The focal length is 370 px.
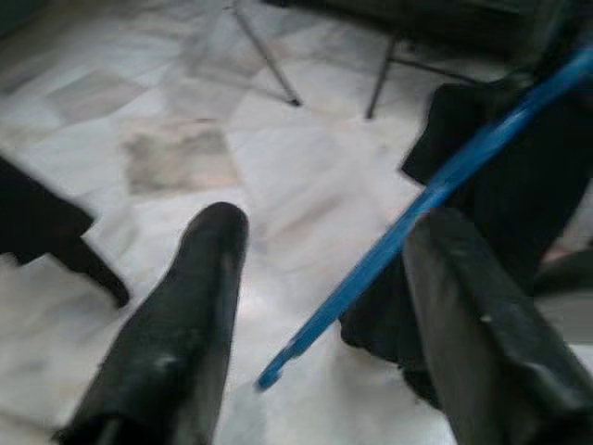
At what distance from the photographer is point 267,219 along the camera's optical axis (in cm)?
100.6

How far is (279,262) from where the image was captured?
935 mm

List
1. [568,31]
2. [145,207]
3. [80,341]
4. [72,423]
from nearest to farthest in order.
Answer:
[72,423]
[568,31]
[80,341]
[145,207]

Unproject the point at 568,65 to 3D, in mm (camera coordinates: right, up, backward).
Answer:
(116, 68, -159)

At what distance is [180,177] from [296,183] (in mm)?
346

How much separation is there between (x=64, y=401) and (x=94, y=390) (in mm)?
945

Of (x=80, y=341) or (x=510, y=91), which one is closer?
(x=510, y=91)

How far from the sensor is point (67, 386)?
31.91 inches

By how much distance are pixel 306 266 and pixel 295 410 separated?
32.7 cm

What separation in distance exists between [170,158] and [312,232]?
0.519 metres

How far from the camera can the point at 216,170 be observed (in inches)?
43.71

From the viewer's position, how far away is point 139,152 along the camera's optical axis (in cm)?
116.2

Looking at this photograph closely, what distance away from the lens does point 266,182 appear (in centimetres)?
108.0

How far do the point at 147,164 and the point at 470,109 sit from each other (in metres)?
1.084

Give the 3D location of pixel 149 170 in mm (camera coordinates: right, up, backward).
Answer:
(-454, 162, -1120)

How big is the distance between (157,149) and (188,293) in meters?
1.210

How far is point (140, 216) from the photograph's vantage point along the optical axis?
102.2 cm

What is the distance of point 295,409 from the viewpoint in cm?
75.0

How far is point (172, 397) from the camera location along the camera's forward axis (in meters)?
0.061

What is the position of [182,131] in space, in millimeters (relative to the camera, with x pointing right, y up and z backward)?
(-382, 303, -1213)

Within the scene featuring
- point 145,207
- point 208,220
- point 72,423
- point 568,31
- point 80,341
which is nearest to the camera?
point 72,423

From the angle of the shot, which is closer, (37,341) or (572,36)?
(572,36)
